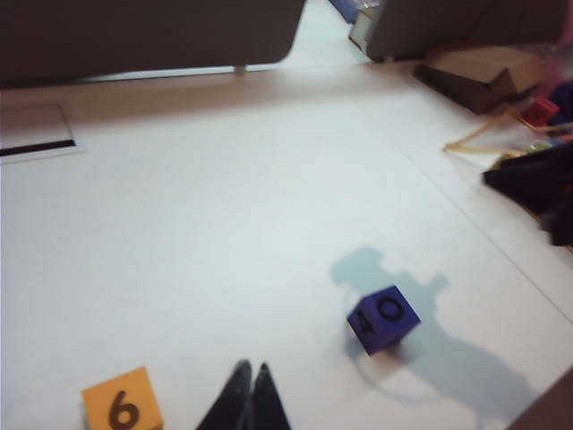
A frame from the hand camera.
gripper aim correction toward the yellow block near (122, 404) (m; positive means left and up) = 0.127, -0.206
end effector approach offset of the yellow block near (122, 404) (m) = 0.144
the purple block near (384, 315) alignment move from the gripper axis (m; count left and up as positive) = -0.106, -0.232
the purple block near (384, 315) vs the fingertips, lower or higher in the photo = higher
